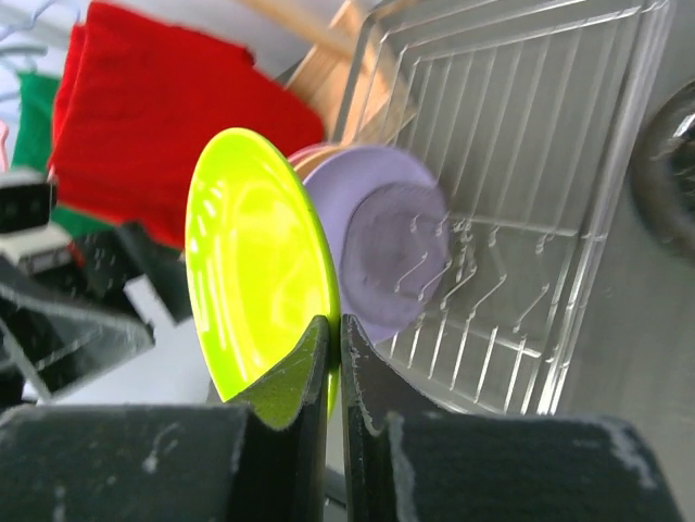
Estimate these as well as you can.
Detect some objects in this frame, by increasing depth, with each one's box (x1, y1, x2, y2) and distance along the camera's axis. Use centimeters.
- black pan: [629, 80, 695, 261]; 30.9 cm
- purple plate: [304, 146, 437, 344]; 39.2 cm
- metal dish rack: [333, 0, 673, 413]; 43.6 cm
- red cloth: [50, 2, 324, 248]; 51.5 cm
- green cloth: [12, 72, 111, 237]; 56.7 cm

